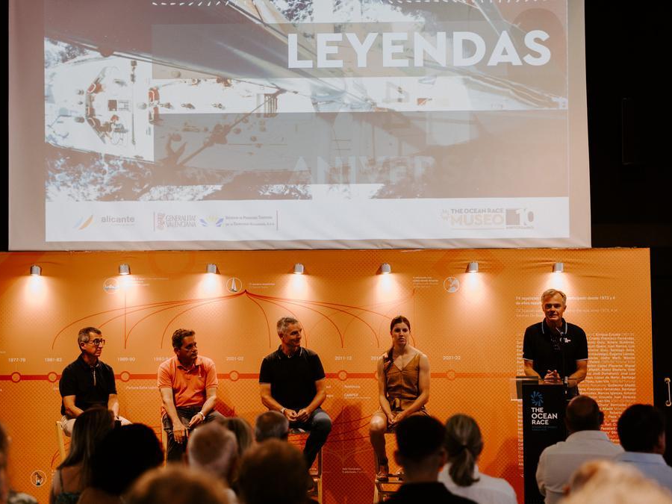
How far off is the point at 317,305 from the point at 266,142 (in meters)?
1.51

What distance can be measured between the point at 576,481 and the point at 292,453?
0.85m

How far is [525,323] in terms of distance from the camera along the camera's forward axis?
7.42 m

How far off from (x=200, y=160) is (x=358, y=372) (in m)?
2.33

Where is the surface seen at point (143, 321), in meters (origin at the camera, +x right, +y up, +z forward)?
(-1.73, -0.62, 7.51)

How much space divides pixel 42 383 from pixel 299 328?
7.95ft

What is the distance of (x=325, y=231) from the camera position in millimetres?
7273

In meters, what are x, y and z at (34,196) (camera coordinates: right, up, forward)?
(-2.64, 0.49, 7.33)

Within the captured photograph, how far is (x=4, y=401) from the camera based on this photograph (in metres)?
7.43

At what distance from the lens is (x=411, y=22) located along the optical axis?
24.1 ft

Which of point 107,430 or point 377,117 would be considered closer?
point 107,430

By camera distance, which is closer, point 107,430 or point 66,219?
point 107,430

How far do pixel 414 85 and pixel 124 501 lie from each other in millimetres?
5266

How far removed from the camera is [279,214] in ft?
23.9

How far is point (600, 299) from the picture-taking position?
24.4ft

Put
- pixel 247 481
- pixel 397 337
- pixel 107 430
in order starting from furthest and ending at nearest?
1. pixel 397 337
2. pixel 107 430
3. pixel 247 481

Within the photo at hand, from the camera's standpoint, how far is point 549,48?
737 cm

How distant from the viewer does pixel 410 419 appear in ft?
10.3

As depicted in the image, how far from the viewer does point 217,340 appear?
7492mm

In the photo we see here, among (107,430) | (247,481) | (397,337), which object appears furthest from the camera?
(397,337)

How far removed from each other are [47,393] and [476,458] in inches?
192

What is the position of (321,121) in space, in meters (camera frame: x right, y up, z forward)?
(-0.13, 1.14, 7.33)

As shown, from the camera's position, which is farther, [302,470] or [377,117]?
[377,117]
